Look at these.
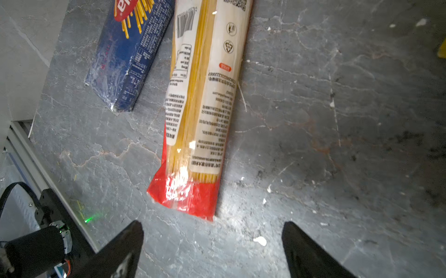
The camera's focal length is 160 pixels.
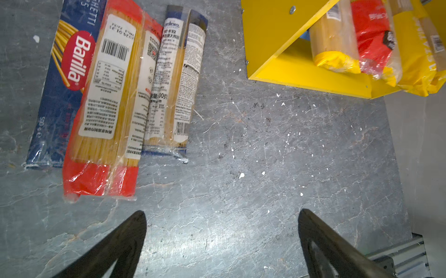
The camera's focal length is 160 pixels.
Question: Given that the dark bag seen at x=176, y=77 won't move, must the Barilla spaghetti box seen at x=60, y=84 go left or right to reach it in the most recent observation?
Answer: Right

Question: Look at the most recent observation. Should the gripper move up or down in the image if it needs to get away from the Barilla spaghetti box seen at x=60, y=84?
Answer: Down

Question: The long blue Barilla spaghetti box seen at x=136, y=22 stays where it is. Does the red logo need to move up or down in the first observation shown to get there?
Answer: Up

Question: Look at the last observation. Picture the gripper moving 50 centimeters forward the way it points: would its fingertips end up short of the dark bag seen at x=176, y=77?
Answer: No

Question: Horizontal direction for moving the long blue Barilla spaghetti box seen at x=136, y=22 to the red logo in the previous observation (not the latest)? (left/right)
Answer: Right

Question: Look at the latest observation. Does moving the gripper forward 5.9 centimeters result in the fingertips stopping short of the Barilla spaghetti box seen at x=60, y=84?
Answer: Yes

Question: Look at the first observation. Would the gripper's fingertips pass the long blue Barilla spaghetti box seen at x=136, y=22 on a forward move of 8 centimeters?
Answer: No

